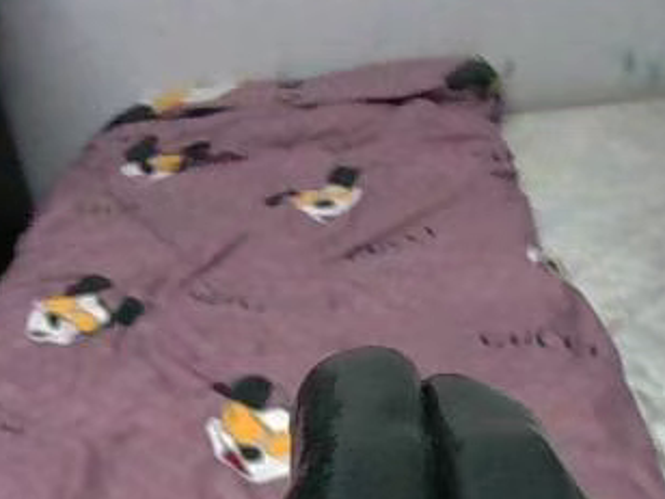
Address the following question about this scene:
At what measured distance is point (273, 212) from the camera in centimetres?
106.5

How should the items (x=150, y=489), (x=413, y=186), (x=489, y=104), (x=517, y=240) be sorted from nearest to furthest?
1. (x=150, y=489)
2. (x=517, y=240)
3. (x=413, y=186)
4. (x=489, y=104)

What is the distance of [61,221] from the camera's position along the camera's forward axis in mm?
1132

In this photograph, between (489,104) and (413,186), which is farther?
(489,104)

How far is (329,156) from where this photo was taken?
47.19 inches

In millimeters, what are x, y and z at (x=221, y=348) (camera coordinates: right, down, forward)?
(-103, 94, 810)

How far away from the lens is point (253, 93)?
1373 mm

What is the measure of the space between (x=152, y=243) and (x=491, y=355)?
18.53 inches

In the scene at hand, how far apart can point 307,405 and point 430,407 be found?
0.015 meters

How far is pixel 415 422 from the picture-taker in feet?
0.268

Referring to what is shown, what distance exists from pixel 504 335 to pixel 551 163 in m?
0.503

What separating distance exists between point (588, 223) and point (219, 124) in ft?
1.894

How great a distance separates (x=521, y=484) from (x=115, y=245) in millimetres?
1010

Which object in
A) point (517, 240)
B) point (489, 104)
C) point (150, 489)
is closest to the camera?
point (150, 489)

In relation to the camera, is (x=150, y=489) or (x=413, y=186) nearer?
(x=150, y=489)

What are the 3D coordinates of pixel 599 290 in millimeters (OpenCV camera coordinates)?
(264, 42, 854)

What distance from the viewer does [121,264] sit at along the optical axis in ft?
3.280

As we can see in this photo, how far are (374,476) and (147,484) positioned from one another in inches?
23.87

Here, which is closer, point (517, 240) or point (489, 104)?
point (517, 240)

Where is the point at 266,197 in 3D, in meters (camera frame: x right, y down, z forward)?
(-0.082, -0.062, 1.113)

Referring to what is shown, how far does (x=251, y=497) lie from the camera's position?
1.997 ft

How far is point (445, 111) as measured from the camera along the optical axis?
126.9 centimetres

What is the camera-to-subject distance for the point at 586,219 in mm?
1010
